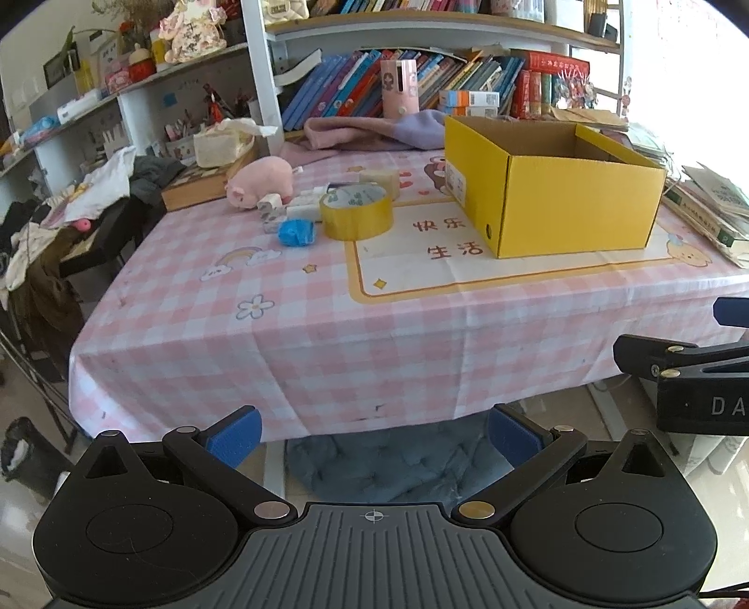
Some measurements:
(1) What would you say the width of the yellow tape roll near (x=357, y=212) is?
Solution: approximately 8.7cm
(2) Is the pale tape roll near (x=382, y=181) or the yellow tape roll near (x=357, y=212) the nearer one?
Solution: the yellow tape roll
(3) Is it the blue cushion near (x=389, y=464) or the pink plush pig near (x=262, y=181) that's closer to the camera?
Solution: the pink plush pig
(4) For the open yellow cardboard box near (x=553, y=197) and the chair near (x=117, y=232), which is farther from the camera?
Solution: the chair
